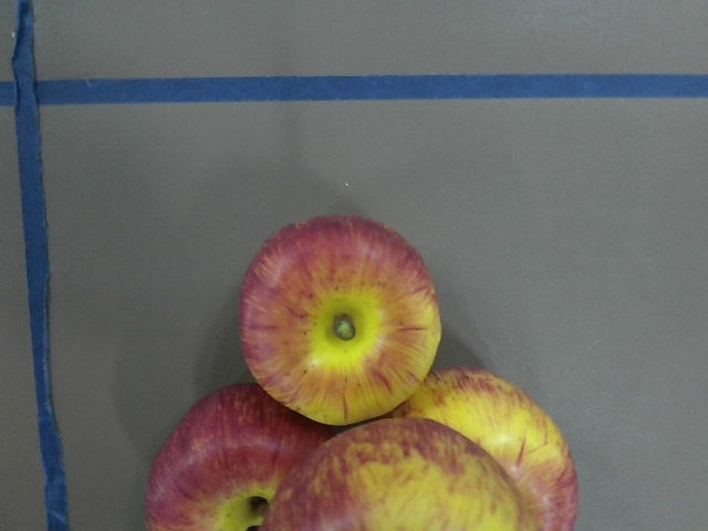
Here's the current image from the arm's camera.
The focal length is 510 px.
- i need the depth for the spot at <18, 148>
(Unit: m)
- Roughly 0.205 meters.
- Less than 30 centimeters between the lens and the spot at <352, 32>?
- Yes.
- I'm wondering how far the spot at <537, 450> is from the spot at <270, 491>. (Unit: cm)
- Roughly 8.8 centimeters.
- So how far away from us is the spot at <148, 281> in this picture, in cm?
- Roughly 21.4 centimeters.
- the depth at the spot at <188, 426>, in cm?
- Roughly 17.7 centimeters.
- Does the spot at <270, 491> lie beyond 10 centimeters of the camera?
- Yes.
